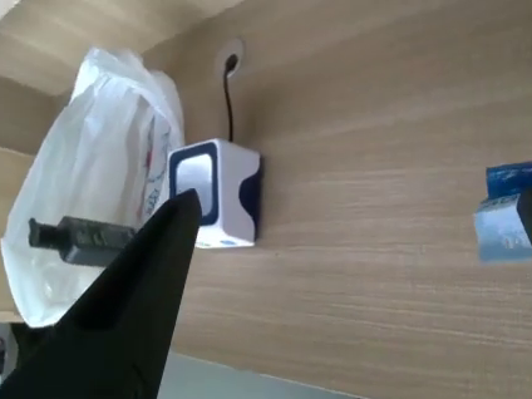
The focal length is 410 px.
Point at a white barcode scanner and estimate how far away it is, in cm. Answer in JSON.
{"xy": [218, 192], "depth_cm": 43.3}
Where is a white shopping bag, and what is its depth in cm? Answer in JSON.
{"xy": [93, 84], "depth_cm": 55.5}
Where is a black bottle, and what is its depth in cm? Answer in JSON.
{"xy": [82, 236], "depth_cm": 53.6}
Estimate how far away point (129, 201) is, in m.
0.633
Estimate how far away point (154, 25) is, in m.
0.637
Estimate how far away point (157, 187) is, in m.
0.603
